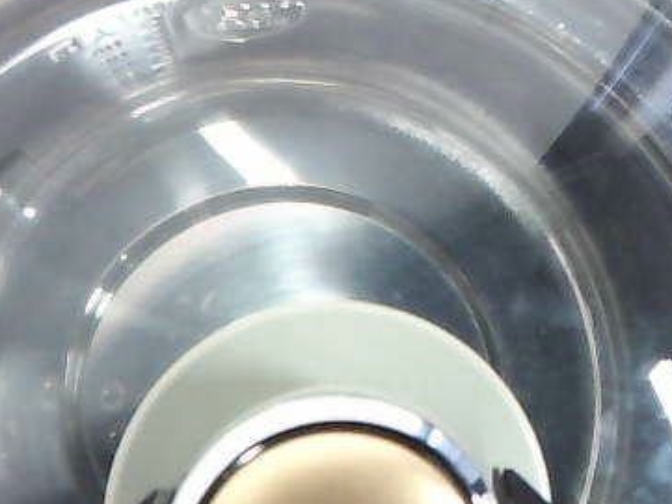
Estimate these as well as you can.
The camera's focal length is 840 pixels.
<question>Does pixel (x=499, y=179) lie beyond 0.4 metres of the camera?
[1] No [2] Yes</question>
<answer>[1]</answer>
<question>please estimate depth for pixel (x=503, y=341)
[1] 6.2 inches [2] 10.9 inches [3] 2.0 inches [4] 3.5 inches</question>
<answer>[2]</answer>
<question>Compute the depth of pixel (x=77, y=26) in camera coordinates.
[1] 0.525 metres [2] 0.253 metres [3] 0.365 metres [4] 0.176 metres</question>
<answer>[4]</answer>
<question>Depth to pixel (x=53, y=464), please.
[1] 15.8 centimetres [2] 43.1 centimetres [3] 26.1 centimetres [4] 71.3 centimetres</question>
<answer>[3]</answer>
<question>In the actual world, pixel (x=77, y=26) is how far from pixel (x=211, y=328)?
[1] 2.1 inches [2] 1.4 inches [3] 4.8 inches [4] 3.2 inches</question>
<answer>[3]</answer>
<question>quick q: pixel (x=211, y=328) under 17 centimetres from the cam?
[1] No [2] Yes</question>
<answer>[1]</answer>
